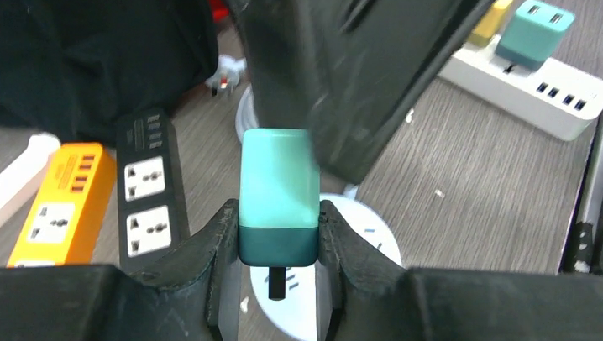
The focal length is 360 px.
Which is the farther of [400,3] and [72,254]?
[72,254]

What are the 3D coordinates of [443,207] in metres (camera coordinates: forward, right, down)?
(0.308, 0.117, 0.030)

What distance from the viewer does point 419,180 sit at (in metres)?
0.320

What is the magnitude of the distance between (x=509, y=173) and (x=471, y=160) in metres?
0.032

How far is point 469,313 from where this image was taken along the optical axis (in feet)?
0.108

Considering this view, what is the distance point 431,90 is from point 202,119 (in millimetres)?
233

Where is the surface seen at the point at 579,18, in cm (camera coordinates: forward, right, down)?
(39.9, 29.8, -16.3)

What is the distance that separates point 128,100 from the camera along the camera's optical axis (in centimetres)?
33.9

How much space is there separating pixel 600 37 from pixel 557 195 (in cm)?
20.1

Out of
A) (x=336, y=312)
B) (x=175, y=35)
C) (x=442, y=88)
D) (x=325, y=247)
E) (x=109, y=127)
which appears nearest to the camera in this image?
(x=336, y=312)

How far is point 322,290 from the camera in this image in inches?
4.05

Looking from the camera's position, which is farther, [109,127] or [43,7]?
[109,127]

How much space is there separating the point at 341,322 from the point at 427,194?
10.33 inches

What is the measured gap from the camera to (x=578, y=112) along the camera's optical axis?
0.306 metres

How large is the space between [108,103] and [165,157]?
87 mm

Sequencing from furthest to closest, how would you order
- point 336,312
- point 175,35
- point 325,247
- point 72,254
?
point 175,35, point 72,254, point 325,247, point 336,312

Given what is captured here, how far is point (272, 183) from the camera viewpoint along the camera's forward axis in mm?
116

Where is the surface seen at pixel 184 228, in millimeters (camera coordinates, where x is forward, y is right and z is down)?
(297, -97, 48)

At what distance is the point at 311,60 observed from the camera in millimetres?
83

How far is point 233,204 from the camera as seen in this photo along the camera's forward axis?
137 millimetres

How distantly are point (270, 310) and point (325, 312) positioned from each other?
0.169 metres

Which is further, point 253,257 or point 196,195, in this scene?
point 196,195

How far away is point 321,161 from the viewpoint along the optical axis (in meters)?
0.086
